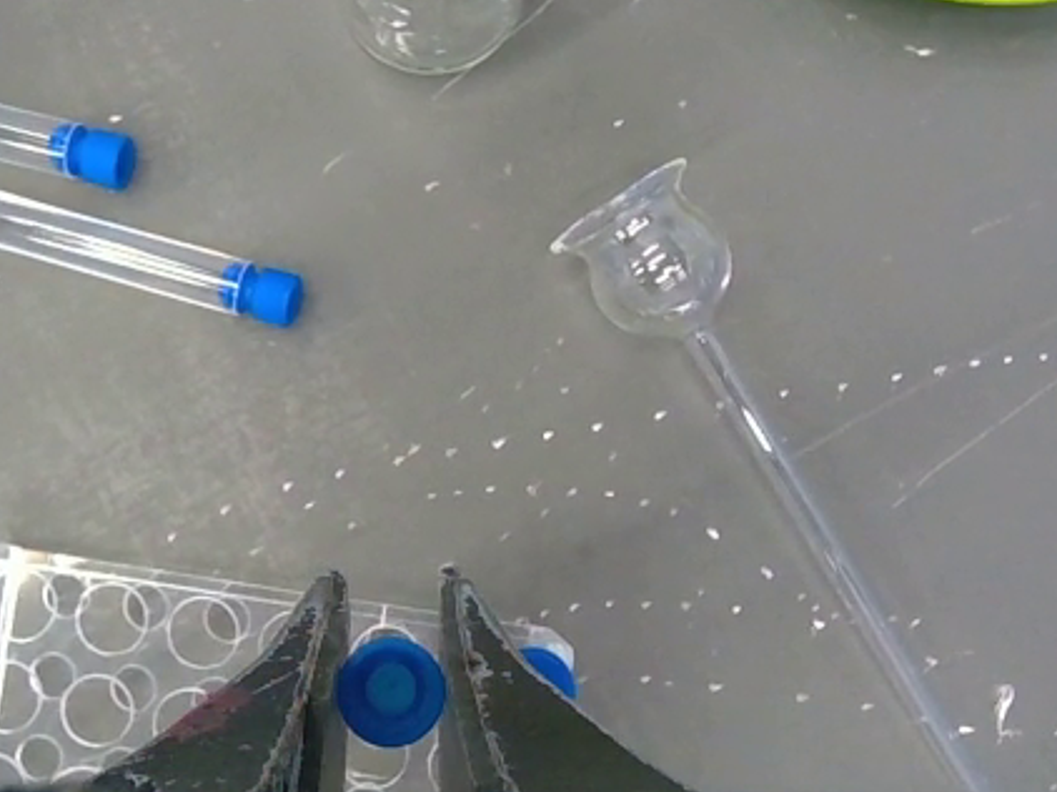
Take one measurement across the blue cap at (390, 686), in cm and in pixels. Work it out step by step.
True size: about 1.3 cm
Endpoints: (390, 637), (390, 745)
Apparent size = 745 - 637 = 108 px
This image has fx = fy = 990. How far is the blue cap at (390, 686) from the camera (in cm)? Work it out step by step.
Depth = focal length * true size / apparent size = 990 * 1.3 / 108 = 11.9 cm
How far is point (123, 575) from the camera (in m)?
0.23
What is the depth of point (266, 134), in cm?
23.6
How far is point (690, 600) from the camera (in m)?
0.23
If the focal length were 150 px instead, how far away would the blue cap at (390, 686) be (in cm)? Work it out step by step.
Depth = focal length * true size / apparent size = 150 * 1.3 / 108 = 1.8 cm
